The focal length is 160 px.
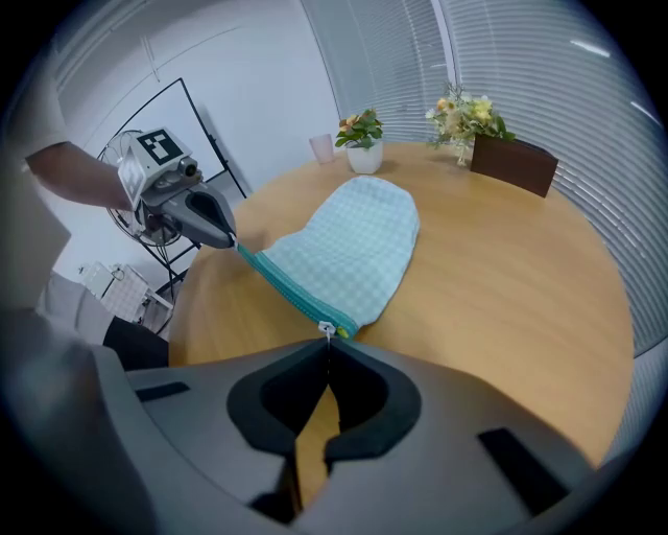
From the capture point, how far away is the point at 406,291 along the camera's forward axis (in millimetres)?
150

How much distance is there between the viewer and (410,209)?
0.517ft

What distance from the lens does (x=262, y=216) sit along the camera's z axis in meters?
0.350

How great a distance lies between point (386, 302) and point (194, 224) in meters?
0.233

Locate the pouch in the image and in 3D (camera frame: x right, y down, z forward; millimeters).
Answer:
(350, 252), at (17, -12, 160)

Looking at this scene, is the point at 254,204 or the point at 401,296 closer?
the point at 401,296

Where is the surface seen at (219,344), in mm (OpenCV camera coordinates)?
(-139, 98, 156)

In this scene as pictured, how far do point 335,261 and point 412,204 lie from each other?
0.108 meters

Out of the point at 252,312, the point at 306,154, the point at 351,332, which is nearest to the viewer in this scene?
the point at 351,332

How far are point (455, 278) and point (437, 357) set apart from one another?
0.280 feet

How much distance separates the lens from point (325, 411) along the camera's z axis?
0.099 m

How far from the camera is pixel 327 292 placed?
145 mm

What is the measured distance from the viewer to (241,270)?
0.773 ft

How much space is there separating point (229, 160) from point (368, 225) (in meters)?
1.809

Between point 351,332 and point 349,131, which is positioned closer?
point 351,332

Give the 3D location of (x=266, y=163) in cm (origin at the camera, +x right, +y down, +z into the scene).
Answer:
(-69.0, -103.7, 140.0)

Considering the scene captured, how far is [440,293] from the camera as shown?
139 millimetres

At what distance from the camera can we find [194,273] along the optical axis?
0.913ft
